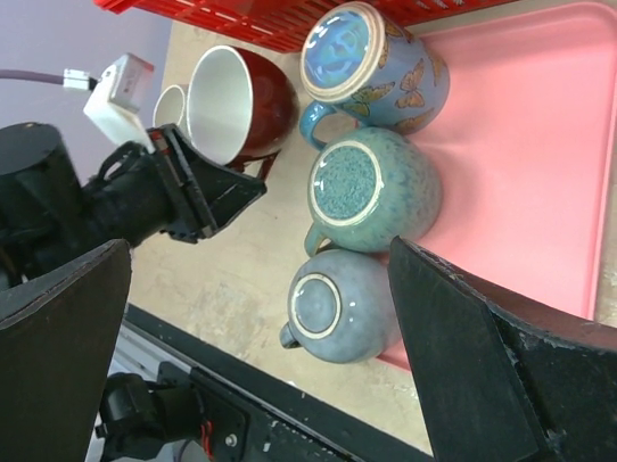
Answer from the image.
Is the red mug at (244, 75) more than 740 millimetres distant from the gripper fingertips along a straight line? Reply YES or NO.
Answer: NO.
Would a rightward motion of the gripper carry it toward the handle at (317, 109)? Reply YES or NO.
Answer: YES.
